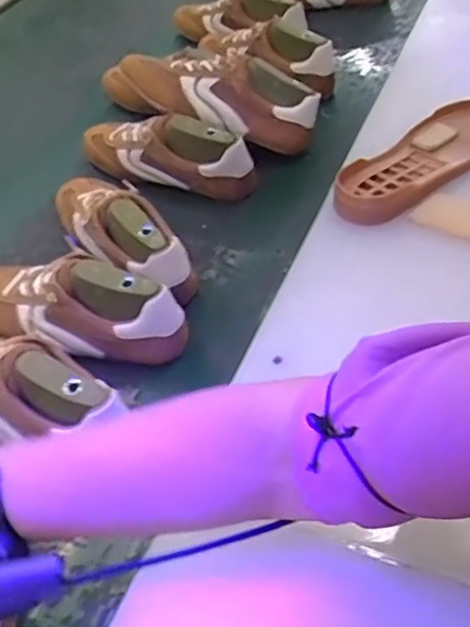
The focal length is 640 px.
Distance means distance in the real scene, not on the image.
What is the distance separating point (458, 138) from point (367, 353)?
0.52m

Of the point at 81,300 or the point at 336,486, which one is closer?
the point at 336,486

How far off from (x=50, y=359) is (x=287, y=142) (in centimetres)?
46.3

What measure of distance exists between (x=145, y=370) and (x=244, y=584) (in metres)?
0.27

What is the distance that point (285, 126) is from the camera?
2.758 feet

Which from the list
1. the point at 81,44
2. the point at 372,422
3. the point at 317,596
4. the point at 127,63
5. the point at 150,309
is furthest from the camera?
the point at 81,44

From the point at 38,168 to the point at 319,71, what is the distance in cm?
44.7

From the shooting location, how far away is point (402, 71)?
1000mm

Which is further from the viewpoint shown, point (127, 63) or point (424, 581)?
point (127, 63)

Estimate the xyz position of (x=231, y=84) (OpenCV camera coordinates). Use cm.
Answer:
(-0.4, -29.7, 82.2)

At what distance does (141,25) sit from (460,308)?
0.87 m

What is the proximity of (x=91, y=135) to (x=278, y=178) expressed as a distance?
0.917 feet

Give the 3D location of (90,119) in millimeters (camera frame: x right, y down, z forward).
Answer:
(-229, -309, 1014)

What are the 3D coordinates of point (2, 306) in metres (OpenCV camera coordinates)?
(-0.251, -0.007, 0.697)

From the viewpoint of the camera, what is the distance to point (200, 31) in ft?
3.80

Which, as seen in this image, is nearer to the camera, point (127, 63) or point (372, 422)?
point (372, 422)

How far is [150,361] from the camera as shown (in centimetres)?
64.9

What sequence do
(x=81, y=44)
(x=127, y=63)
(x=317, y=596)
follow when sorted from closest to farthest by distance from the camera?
(x=317, y=596)
(x=127, y=63)
(x=81, y=44)

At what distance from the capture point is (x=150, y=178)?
87.3 cm

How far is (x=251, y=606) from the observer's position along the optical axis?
1.382 feet

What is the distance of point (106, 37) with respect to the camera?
1208mm

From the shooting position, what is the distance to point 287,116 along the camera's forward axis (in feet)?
2.76

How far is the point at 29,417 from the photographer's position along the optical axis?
0.56 meters
